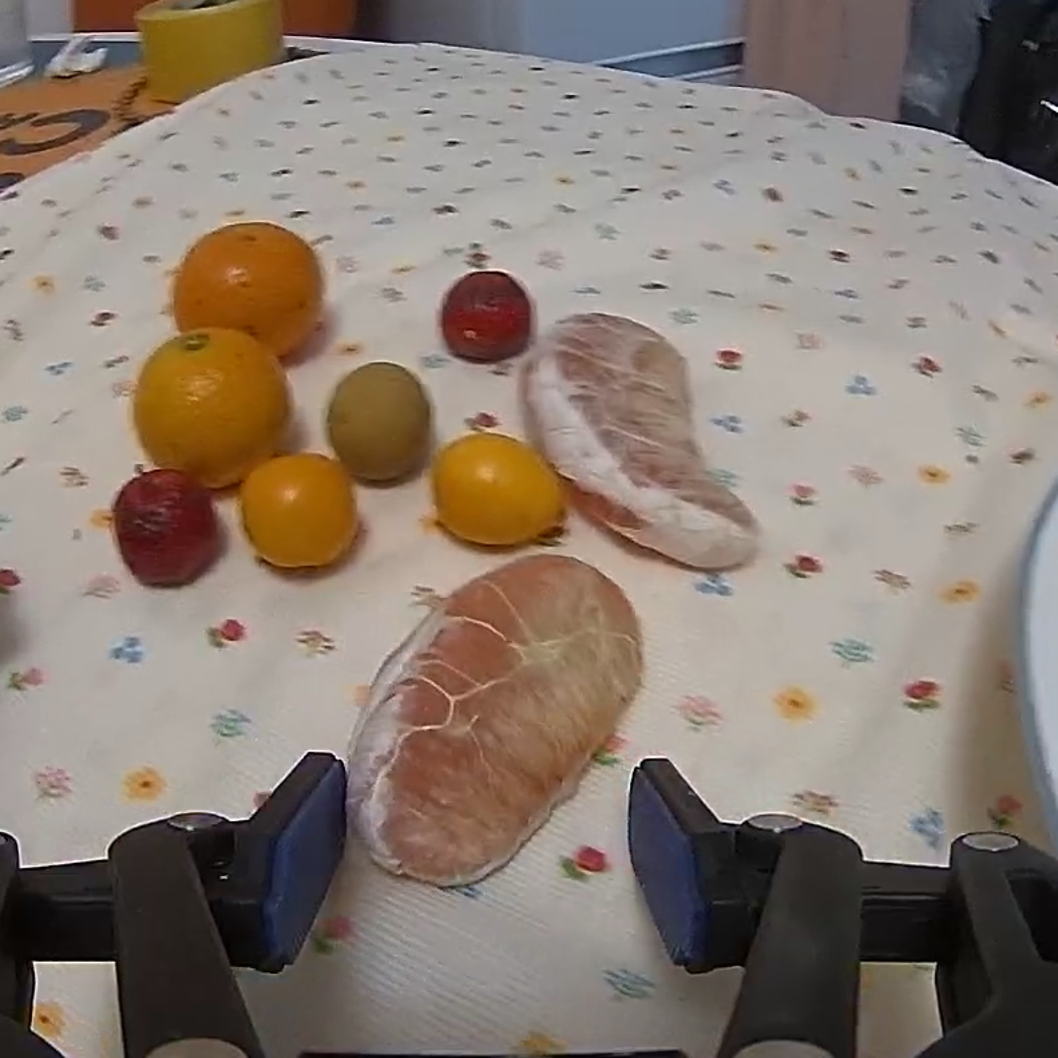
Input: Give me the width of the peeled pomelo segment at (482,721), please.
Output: approximately 3.6 cm
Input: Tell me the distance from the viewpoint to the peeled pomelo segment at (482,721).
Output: approximately 14.9 cm
